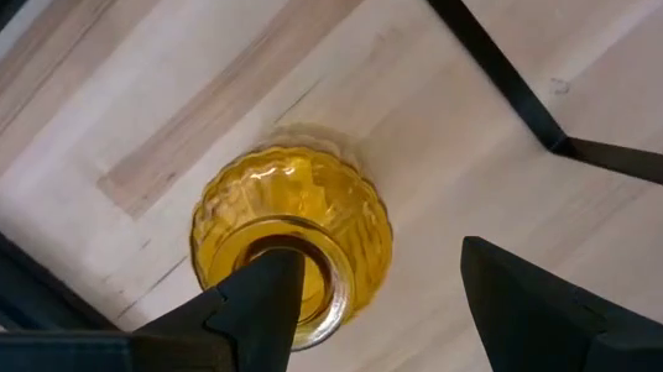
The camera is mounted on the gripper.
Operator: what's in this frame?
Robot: A wrist camera looks down at a yellow ribbed glass vessel on a light wood surface, with black gripper fingers at the bottom edge and a bent black strip at the upper right.
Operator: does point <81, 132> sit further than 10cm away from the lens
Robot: yes
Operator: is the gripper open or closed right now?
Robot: open
